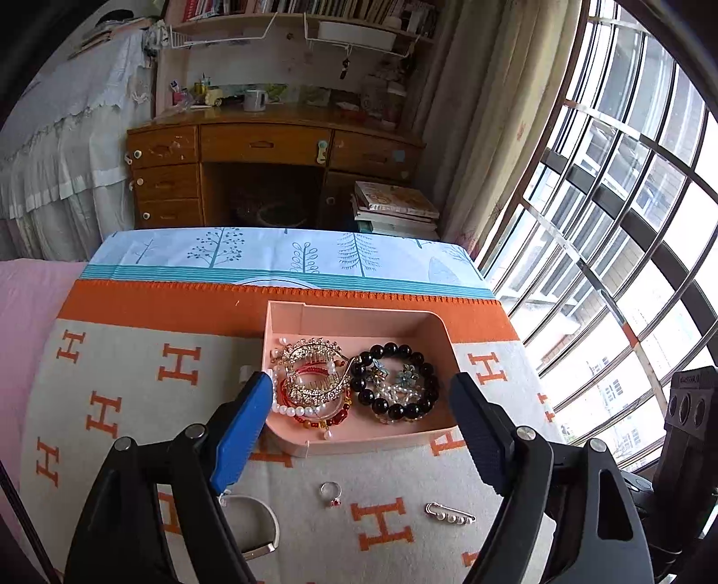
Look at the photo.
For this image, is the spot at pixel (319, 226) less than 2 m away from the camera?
Yep
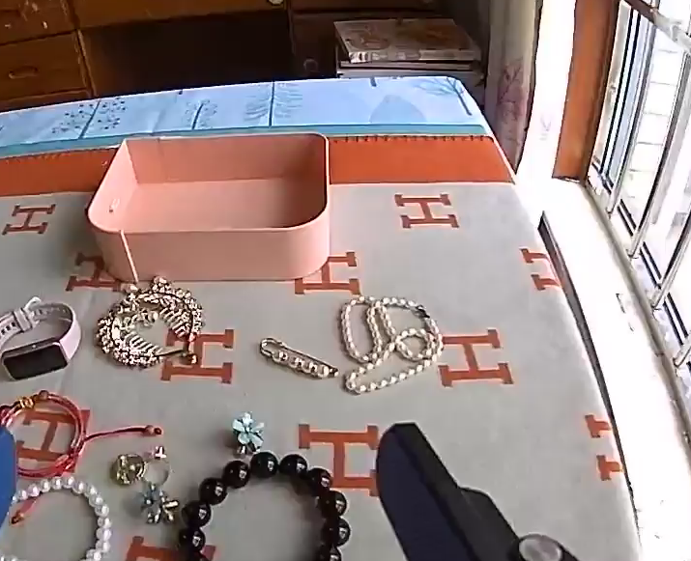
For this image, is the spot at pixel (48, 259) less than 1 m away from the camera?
Yep
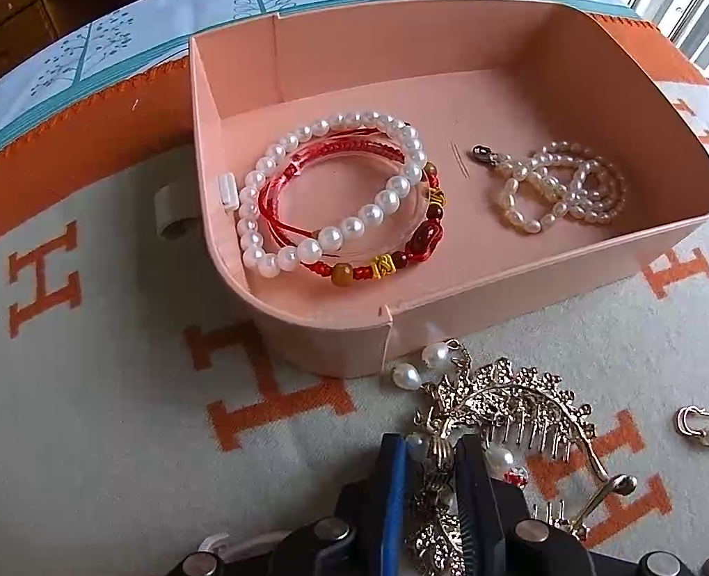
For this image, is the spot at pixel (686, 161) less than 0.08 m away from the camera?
Nope
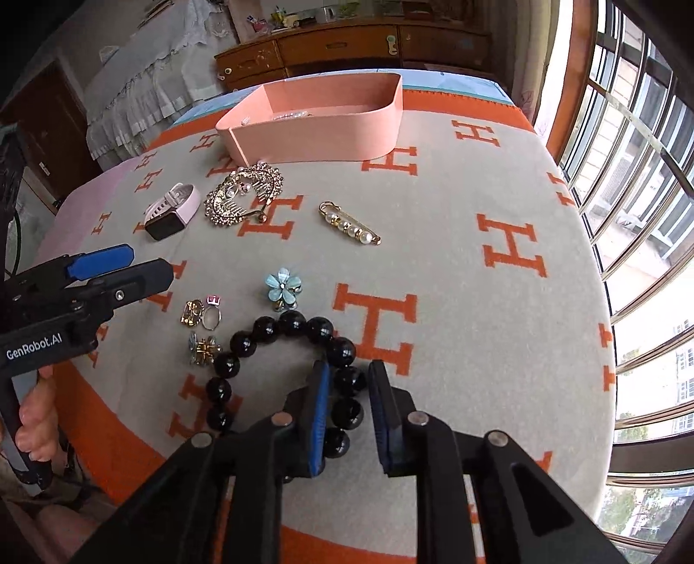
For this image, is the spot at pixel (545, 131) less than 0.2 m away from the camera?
Nope
